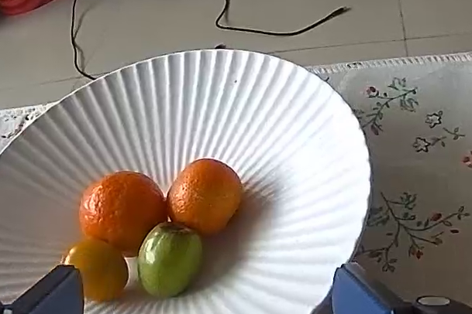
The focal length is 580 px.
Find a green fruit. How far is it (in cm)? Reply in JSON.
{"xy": [171, 252], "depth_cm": 24.4}
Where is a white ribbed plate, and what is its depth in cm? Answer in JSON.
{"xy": [244, 109], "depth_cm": 30.2}
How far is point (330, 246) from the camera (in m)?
0.215
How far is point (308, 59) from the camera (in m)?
0.910
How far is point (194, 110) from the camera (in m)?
0.315
